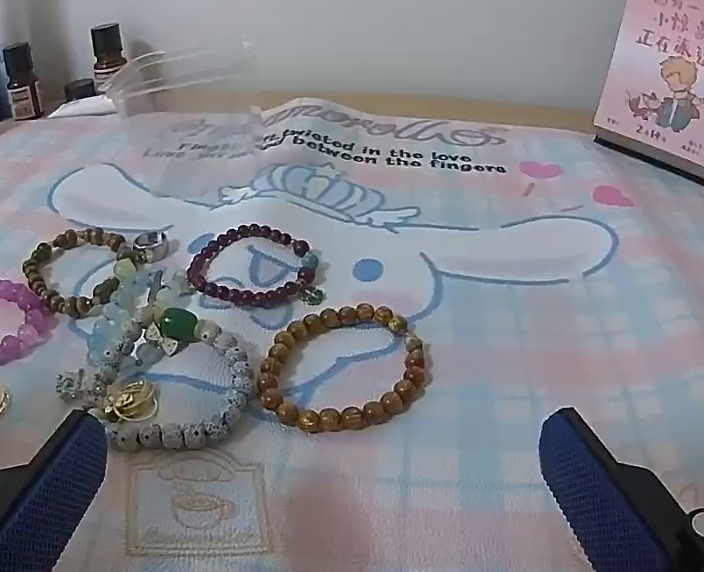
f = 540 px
Q1. Estimate the distance from the camera to the pink picture card at x=671, y=66. Use a full sentence.
A1. The picture puts the pink picture card at x=671, y=66 at a depth of 33.3 centimeters.

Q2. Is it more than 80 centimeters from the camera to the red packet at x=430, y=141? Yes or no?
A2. I don't see the red packet anywhere in the frame.

Q3. Estimate the camera's range to the green bead at x=176, y=323. Use a full sentence.
A3. The green bead at x=176, y=323 has a depth from the camera of 20.2 centimeters.

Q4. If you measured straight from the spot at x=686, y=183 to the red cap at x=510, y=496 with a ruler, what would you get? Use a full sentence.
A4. I'd need a view that shows the red cap, and this one doesn't.

Q5. How far does the spot at x=177, y=537 lie from the point of view of this shot? Use a full sentence.
A5. In this image, the depth of the spot at x=177, y=537 is roughly 14.4 centimeters.

